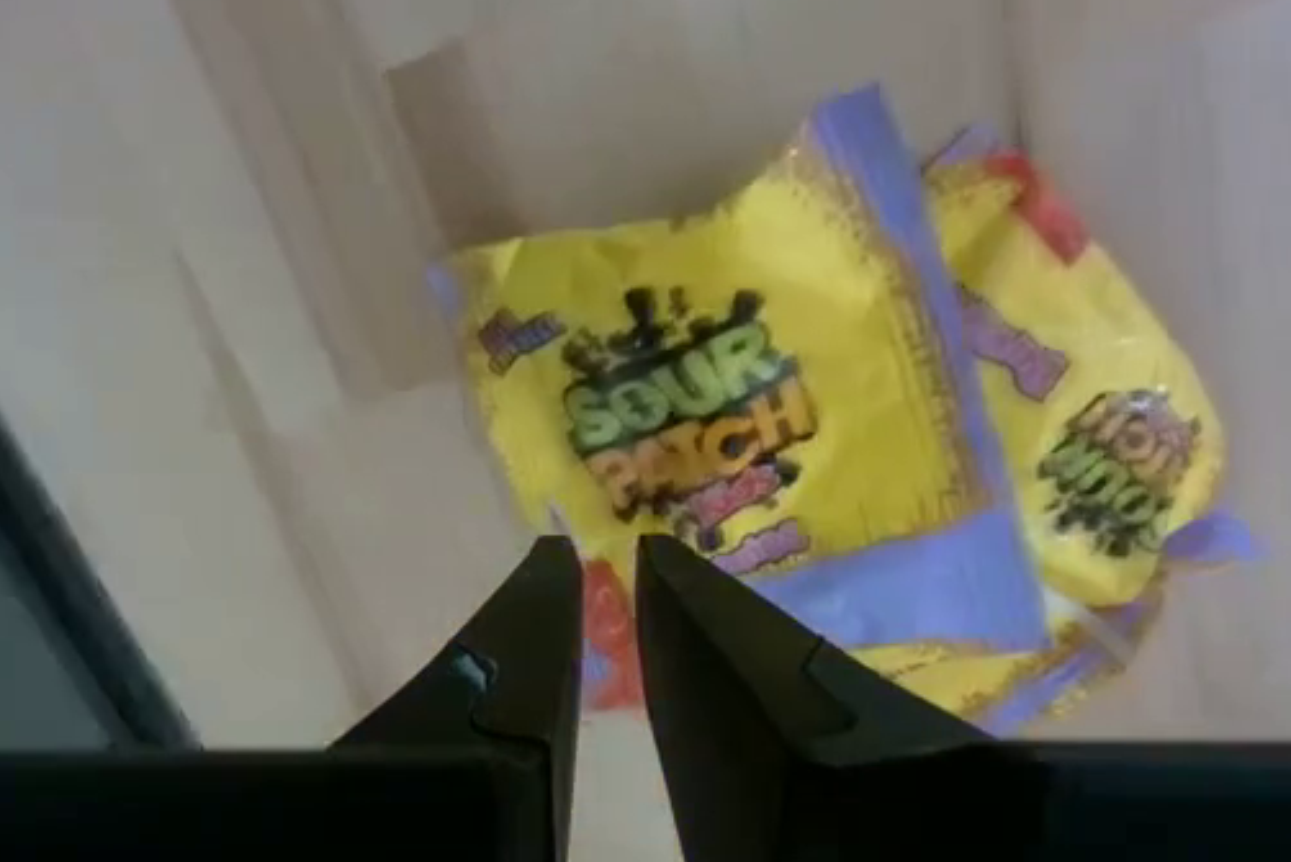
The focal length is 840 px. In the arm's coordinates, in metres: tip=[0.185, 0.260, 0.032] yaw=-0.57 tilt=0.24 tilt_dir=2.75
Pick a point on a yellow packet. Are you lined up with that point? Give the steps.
Yellow packet: at (834, 469)
Spot straight below the gripper: (652, 495)
Error right in the picture ≈ 0.027 m
Error up in the picture ≈ 0.009 m
Picture right, in the arm's axes = (cos(yaw), sin(yaw)) = (cos(-0.57), sin(-0.57)) = (0.842, -0.540)
Picture up, in the arm's axes = (-sin(yaw), cos(yaw)) = (0.540, 0.842)
Move = error right · picture right + error up · picture up = 0.027 · (0.842, -0.540) + 0.009 · (0.540, 0.842) = (0.028, -0.007) m
New position = tip + move = (0.185, 0.260) + (0.028, -0.007) = (0.213, 0.253) m
Length of the move = √(0.028² + (-0.007)²) = 0.029 m
Lined up (within 0.02 m)? 0.029 ≥ 0.02, so no
